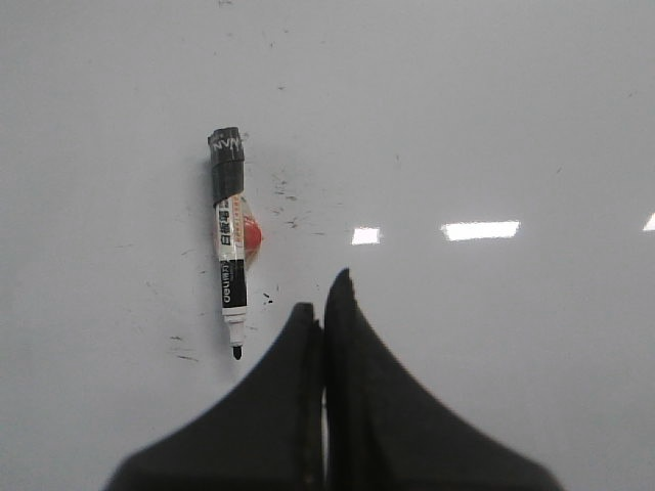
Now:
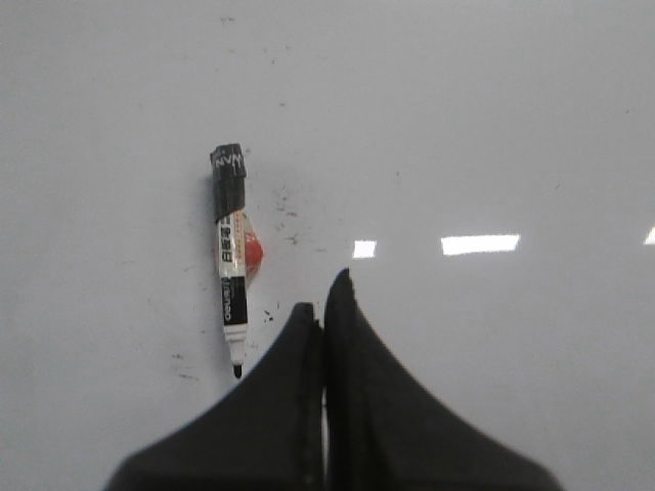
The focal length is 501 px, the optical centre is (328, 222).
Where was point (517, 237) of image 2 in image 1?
[517, 224]
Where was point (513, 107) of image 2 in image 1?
[516, 91]
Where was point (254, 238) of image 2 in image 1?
[253, 222]
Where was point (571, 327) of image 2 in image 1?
[570, 313]
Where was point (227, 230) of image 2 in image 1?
[226, 214]
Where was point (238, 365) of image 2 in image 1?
[238, 346]
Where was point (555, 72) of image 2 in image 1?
[559, 55]
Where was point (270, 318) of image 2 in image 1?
[270, 301]
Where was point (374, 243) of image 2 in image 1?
[375, 231]
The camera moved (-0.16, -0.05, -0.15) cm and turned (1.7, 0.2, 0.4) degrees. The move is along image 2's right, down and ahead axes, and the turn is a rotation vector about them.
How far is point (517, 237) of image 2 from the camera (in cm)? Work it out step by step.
In image 1: (517, 224)
Lens distortion: small
Without the rotation = (517, 224) rotated by (-1.7, -0.2, -0.4) degrees = (515, 238)
Disparity in x = 515 − 517 = -2 px, too small to triangulate
Depth ≈ 33.1 cm
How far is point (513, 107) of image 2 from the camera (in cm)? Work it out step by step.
In image 1: (516, 91)
Lens distortion: small
Without the rotation = (516, 91) rotated by (-1.7, -0.2, -0.4) degrees = (512, 106)
Disparity in x = 512 − 513 = -1 px, too small to triangulate
Depth ≈ 34.2 cm
